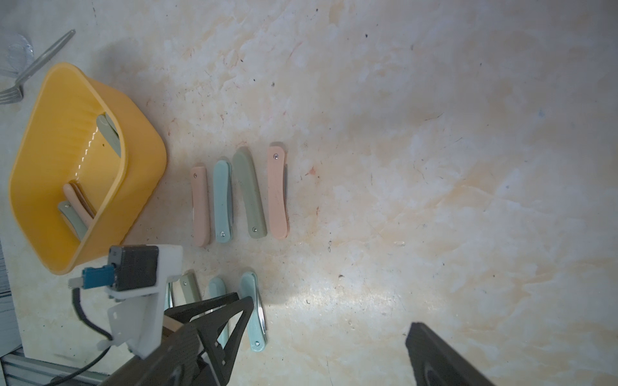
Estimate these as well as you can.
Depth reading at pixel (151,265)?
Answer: 16.7 centimetres.
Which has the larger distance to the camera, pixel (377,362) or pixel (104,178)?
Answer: Pixel (104,178).
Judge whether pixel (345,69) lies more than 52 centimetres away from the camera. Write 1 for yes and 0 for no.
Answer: 0
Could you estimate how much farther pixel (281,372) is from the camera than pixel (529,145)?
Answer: 9.4 centimetres.
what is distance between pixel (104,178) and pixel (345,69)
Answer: 38.7 centimetres.
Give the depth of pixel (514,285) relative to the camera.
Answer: 19.5 centimetres.
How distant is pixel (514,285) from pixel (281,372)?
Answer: 26.9 centimetres.
